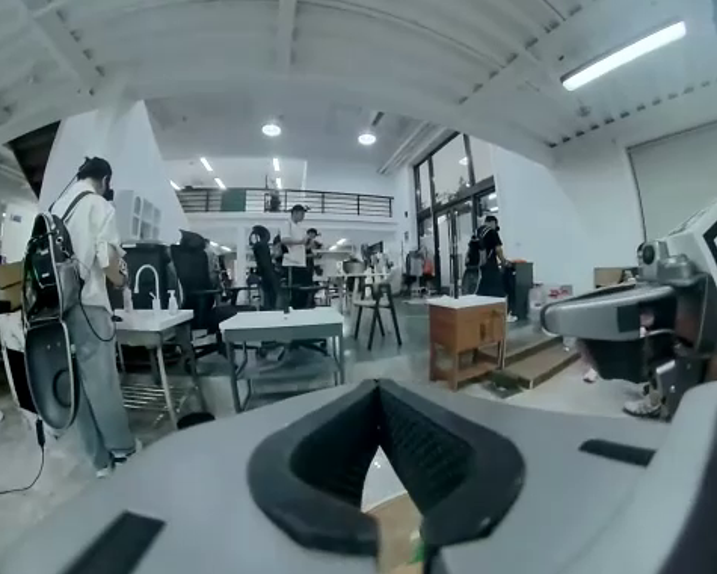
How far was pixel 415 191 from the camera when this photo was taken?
263.85 inches

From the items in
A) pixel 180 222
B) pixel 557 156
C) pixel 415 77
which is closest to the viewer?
pixel 415 77

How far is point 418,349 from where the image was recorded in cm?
211.3

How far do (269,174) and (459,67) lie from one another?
690.2cm

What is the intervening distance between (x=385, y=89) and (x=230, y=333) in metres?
2.27

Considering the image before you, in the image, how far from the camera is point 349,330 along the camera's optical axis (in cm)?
288.1

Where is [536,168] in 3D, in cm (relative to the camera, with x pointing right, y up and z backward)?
(291.9, 189.9, -279.9)

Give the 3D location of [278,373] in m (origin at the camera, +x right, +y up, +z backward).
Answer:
(-0.488, -0.534, -1.337)

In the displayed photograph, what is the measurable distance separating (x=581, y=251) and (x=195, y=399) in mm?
4603

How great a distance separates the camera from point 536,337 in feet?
7.27

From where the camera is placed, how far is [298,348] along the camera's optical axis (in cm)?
194.4

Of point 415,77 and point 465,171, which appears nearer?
point 415,77

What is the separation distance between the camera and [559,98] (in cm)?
142.7

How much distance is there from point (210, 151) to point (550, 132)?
8381 millimetres

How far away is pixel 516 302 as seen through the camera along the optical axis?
2.86m

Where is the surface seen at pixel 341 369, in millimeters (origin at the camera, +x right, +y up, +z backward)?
(-107, -520, -1411)

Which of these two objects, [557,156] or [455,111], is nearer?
[455,111]

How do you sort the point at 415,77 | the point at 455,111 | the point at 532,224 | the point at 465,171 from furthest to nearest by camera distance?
the point at 465,171 → the point at 532,224 → the point at 455,111 → the point at 415,77

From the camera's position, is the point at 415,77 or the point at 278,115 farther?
the point at 278,115

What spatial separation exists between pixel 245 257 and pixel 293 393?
6.14 m

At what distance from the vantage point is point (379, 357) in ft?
6.51

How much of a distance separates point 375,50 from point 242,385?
2795 millimetres

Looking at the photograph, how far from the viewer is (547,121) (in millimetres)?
1869
